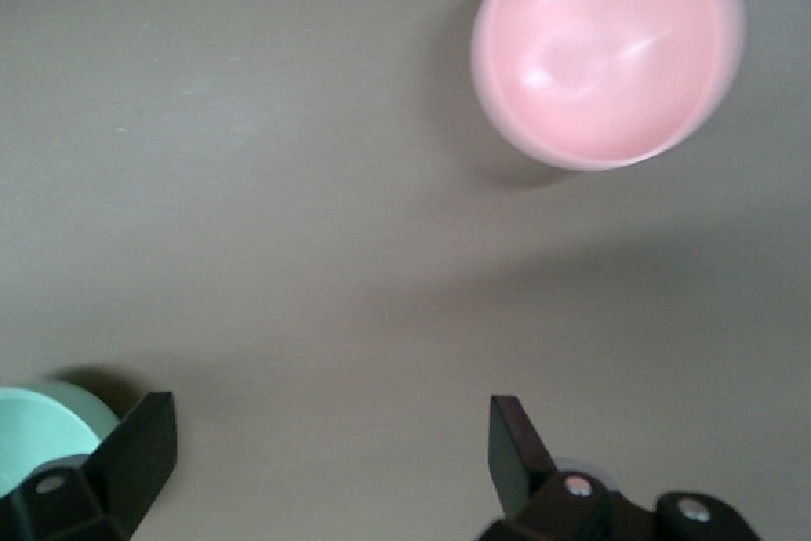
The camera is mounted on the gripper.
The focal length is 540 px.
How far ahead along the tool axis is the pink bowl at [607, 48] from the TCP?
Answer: 18cm
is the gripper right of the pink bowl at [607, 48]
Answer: no
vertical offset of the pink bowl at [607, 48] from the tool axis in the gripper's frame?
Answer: up: 14cm
